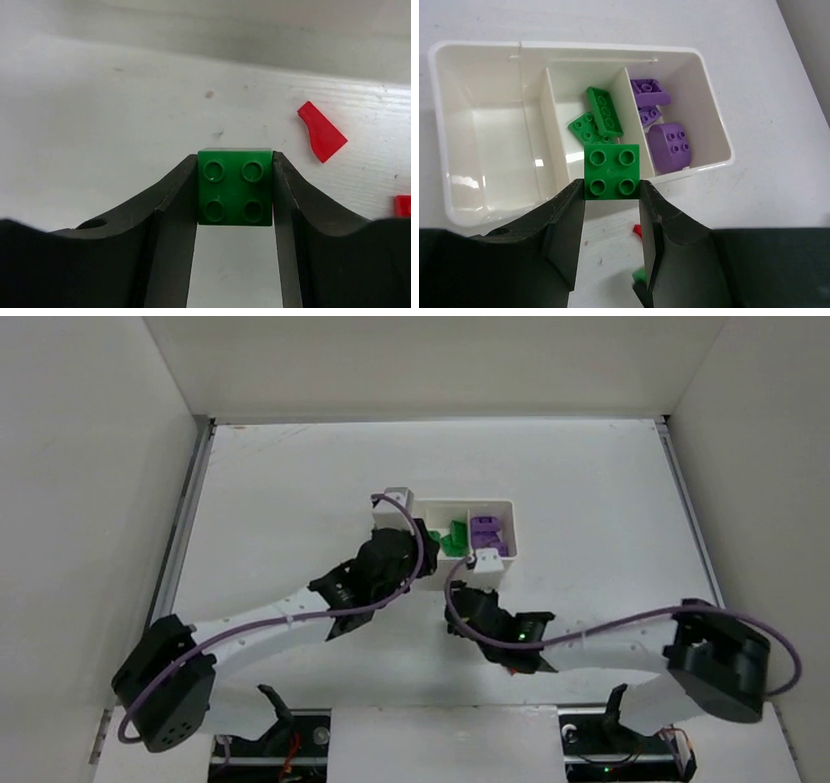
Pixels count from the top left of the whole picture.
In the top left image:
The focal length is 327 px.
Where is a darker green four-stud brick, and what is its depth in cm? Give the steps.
Pixel: (234, 189)
Endpoints: (235, 150), (235, 225)
Span in pixels = 225 - 150 = 75 px
Actual span: about 3.0 cm
Depth = focal length * actual span / span in pixels = 327 * 3.0 / 75 = 13.1 cm
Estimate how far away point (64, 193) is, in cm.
22.9
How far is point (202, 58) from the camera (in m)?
0.218
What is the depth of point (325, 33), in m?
0.203
